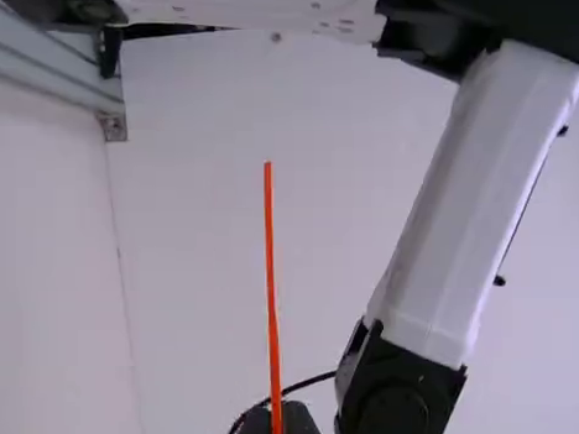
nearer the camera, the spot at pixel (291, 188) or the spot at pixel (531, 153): the spot at pixel (531, 153)
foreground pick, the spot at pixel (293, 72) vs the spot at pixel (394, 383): the spot at pixel (394, 383)
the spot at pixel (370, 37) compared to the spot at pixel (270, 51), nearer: the spot at pixel (370, 37)
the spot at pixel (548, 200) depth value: 79.2cm
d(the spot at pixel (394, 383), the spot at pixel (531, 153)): 14.3cm
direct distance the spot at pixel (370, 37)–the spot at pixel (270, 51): 49.7cm
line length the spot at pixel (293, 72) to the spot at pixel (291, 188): 18.4cm
